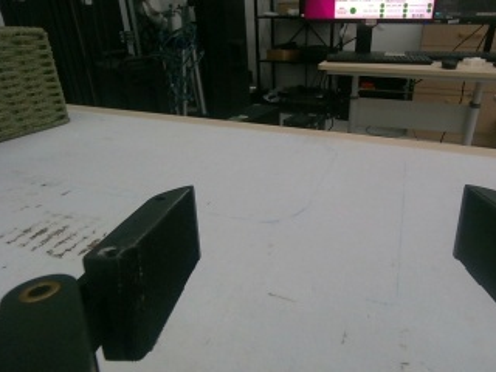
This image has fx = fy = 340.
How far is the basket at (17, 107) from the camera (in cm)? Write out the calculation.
Actual span: about 12.5 cm
Edges: (19, 28), (19, 135)
Apparent span = 135 - 28 = 107 px
Distance from the camera = focal length * actual span / apparent span = 340 * 12.5 / 107 = 39.7 cm
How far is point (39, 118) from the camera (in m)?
0.430
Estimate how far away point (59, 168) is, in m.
0.329
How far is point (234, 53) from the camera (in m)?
2.351
